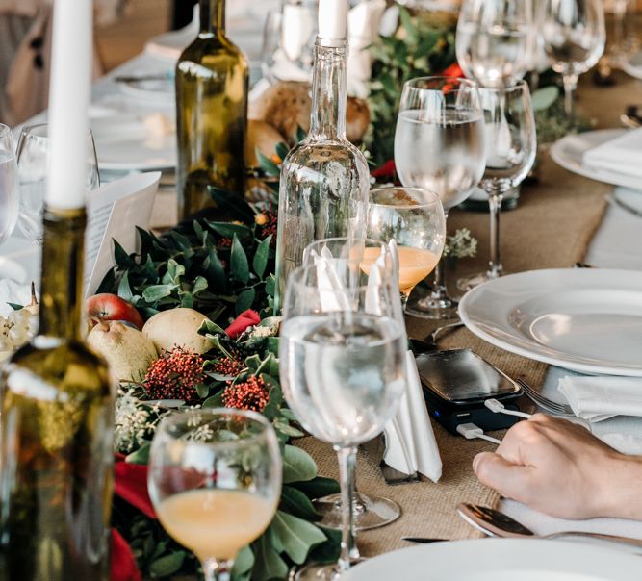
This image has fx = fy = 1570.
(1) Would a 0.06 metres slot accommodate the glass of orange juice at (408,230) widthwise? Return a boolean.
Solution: false
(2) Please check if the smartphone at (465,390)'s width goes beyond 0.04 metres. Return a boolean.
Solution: true
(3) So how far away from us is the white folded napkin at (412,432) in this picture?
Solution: 1.21 metres
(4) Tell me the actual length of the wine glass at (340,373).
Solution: 0.20 metres
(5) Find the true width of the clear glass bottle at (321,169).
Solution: 0.07 metres
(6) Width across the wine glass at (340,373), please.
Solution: 0.08 metres
